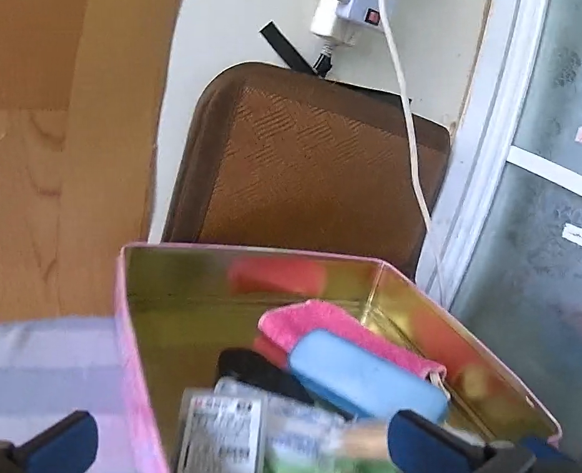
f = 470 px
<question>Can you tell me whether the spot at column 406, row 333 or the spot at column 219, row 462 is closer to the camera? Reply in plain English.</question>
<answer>Comparing the spot at column 406, row 333 with the spot at column 219, row 462, the nearer to the camera is the spot at column 219, row 462.</answer>
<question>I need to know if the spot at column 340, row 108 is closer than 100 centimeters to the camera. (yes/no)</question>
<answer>Yes.</answer>
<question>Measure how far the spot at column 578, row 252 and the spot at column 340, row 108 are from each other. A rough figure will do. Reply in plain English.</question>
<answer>distance from the spot at column 578, row 252 to the spot at column 340, row 108 is roughly 32 centimeters</answer>
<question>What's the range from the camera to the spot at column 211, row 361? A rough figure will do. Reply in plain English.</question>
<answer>From the viewpoint of this photo, the spot at column 211, row 361 is 38 centimeters away.</answer>
